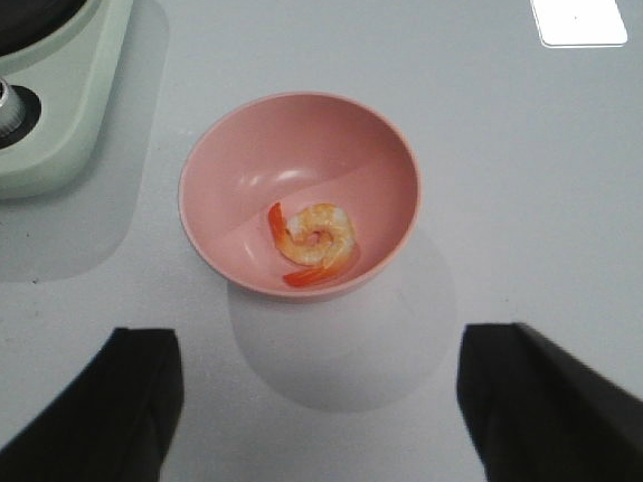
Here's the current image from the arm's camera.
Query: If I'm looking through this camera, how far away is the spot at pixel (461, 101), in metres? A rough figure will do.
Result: 0.41
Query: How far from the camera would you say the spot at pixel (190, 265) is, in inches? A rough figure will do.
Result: 14
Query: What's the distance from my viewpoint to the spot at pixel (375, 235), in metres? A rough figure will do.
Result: 0.33
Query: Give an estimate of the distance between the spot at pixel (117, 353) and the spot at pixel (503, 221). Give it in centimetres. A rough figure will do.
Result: 31
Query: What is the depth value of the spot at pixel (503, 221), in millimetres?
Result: 361
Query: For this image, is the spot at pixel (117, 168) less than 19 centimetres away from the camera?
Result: no
